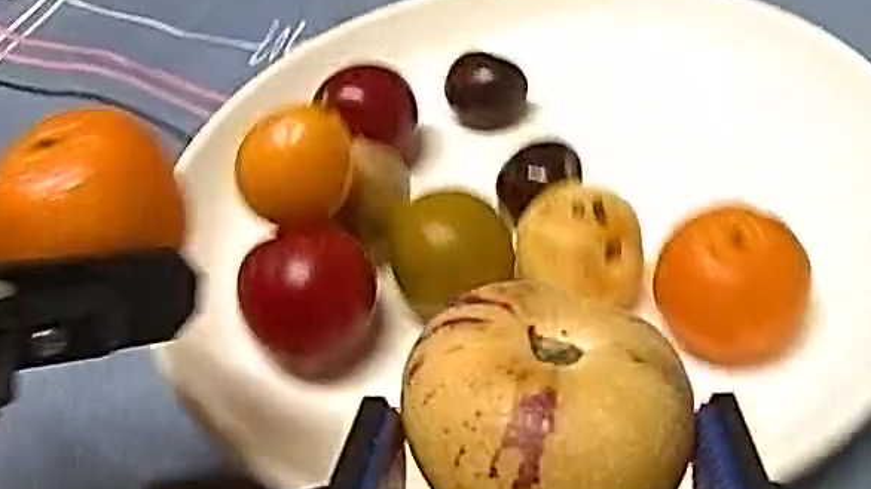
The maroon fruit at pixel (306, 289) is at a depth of 10 in.
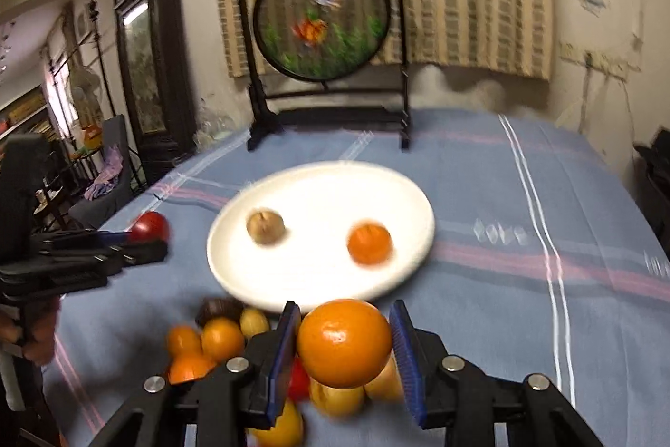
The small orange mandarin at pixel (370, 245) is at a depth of 11 in.
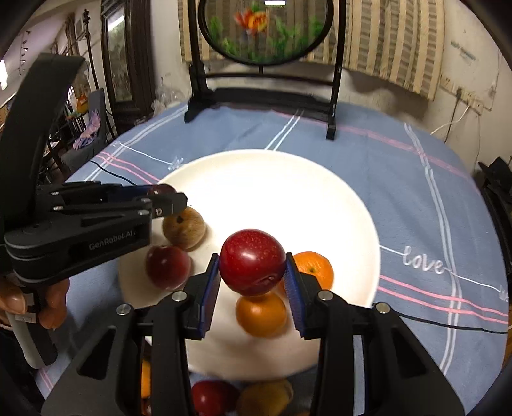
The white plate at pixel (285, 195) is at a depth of 9 in.
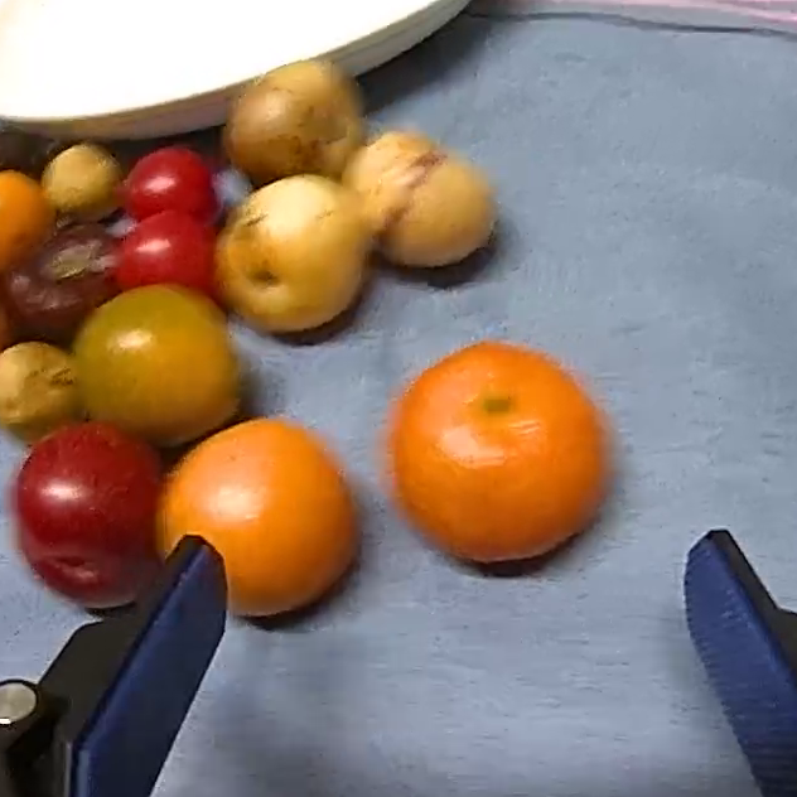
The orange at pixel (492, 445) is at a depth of 6 in.
